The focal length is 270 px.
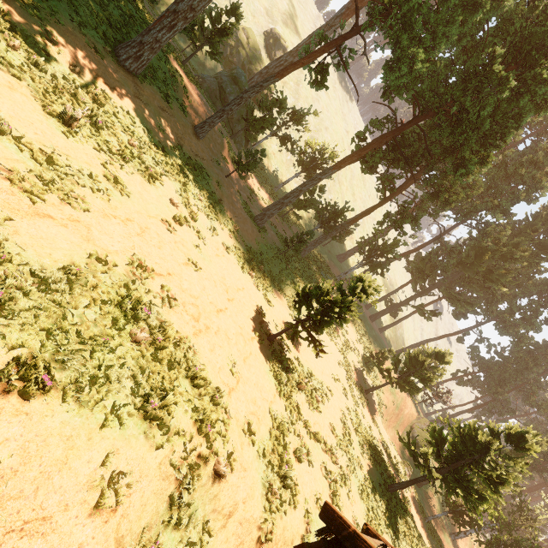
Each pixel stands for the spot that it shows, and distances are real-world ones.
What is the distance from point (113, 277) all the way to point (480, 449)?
20.8 m

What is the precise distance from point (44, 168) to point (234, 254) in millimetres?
10505

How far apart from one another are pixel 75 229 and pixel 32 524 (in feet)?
18.1

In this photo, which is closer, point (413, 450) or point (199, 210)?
point (199, 210)

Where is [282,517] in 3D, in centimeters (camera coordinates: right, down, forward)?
(24, 725, 816)

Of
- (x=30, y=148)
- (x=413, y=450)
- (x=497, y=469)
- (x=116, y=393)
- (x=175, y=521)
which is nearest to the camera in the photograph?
(x=116, y=393)

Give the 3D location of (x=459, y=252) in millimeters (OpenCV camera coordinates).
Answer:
(26132, -3078, 38625)

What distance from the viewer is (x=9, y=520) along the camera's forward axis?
10.7 feet

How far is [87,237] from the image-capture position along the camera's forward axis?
6.73 m

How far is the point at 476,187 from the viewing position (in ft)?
92.5

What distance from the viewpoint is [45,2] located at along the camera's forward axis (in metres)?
10.2

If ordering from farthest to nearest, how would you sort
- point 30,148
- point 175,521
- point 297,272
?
point 297,272
point 30,148
point 175,521

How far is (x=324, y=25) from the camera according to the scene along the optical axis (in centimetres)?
2712

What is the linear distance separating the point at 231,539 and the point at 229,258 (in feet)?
38.9

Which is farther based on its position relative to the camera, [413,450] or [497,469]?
[413,450]

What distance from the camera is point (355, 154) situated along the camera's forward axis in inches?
859

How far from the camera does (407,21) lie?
49.6ft

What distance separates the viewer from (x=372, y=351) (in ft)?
107

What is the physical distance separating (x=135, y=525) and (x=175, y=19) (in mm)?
18168

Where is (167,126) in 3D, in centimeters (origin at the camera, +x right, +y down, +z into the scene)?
(-591, -819, 1520)

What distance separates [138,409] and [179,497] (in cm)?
212

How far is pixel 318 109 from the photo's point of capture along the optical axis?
55.8 meters
